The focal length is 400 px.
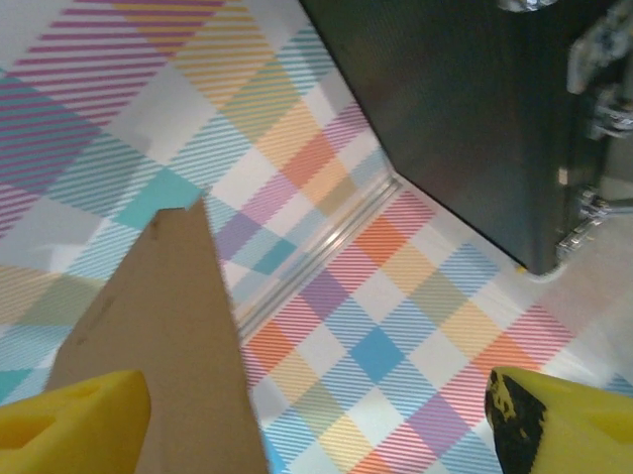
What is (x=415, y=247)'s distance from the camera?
2.846 ft

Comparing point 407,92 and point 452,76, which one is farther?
point 407,92

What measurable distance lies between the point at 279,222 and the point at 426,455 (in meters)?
0.532

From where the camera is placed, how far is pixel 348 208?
873mm

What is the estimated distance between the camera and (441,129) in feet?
0.864

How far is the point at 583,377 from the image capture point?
719 millimetres

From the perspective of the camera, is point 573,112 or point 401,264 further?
point 401,264

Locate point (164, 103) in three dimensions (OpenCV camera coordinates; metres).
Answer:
(-0.149, -0.131, 0.384)

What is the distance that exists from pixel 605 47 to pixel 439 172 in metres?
0.183

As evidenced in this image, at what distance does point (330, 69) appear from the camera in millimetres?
507

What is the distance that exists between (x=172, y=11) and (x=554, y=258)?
37.3cm

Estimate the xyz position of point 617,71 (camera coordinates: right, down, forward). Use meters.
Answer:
(0.132, -0.073, 0.176)

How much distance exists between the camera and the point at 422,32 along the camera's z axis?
19.1 cm

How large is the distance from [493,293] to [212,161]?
610 mm

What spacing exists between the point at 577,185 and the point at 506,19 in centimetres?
14.4

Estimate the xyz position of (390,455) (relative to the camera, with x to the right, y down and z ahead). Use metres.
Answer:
(0.146, 0.434, 0.784)

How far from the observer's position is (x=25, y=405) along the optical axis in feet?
0.235

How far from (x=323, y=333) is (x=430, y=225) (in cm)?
33.5

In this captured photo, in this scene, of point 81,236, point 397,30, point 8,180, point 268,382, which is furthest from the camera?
point 268,382

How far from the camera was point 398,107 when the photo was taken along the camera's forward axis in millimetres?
294

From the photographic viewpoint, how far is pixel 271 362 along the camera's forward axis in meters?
0.905

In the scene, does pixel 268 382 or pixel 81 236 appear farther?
pixel 268 382

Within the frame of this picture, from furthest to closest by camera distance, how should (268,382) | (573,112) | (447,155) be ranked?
1. (268,382)
2. (447,155)
3. (573,112)
